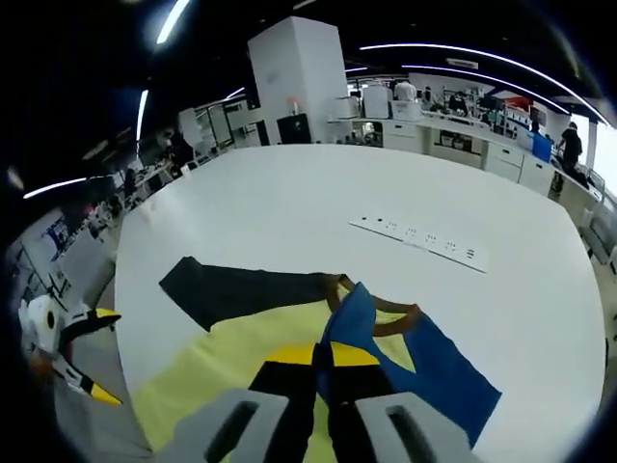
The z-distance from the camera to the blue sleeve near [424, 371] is 0.17 metres.
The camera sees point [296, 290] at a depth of 0.31 metres.
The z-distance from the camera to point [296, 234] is 0.42 metres.
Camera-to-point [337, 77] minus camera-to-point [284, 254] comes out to 1.84 metres.
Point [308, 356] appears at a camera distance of 0.09 metres.
